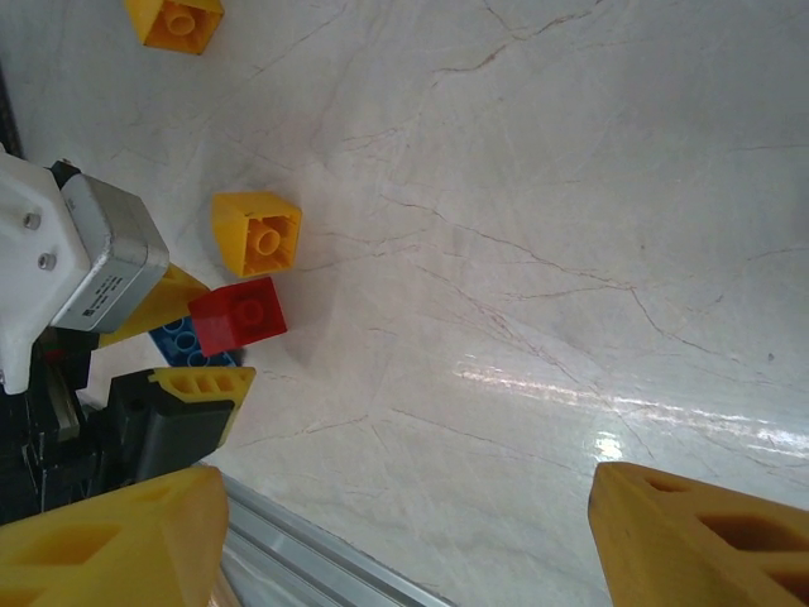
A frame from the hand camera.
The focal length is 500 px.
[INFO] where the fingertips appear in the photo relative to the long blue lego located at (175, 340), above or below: Below.
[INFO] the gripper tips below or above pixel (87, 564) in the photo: Above.
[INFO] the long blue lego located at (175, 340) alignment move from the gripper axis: Left: 14.0 cm, then down: 8.2 cm.
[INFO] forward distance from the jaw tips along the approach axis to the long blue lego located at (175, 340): 19.5 cm.
